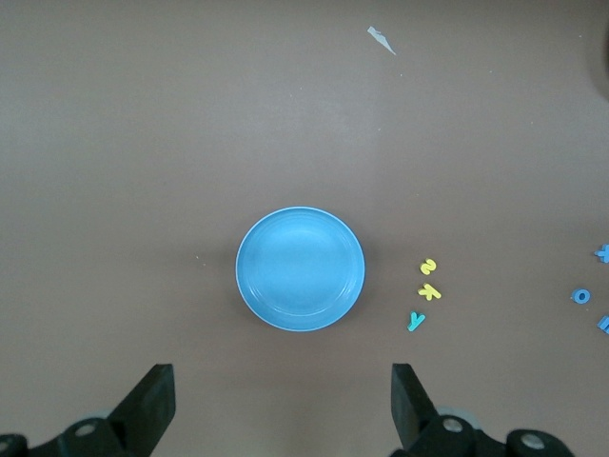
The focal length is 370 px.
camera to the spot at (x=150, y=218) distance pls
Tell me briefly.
576 mm from the camera.
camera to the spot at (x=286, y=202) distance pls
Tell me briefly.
575 mm from the camera.
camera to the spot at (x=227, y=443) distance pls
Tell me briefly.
637 mm from the camera.
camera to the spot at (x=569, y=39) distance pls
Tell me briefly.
546 mm from the camera.
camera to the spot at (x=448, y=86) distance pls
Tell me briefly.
552 mm from the camera.
